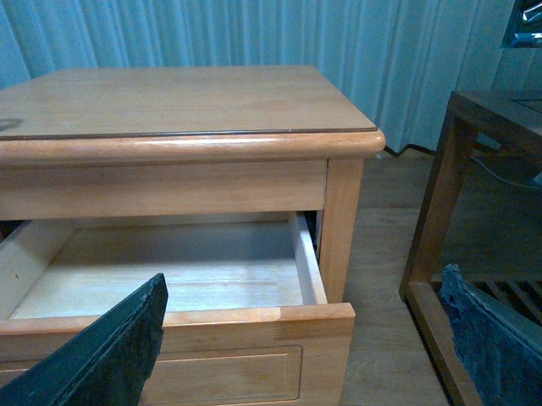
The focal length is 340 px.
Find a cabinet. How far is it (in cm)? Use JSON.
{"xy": [339, 220], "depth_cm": 37.7}
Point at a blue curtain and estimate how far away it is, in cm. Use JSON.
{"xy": [255, 35], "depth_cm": 128.5}
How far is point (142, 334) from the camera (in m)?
0.085
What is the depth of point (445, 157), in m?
0.599
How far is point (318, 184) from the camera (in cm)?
35.1
